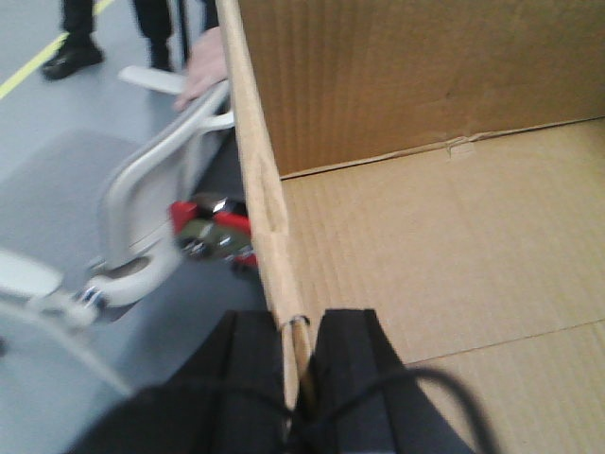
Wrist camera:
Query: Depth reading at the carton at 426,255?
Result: 331 mm
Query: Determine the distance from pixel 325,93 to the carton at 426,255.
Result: 135 mm
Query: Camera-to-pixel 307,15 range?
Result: 238 mm
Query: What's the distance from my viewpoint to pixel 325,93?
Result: 291 mm
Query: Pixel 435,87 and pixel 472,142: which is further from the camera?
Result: pixel 472,142
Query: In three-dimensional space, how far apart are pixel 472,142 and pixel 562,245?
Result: 99 mm
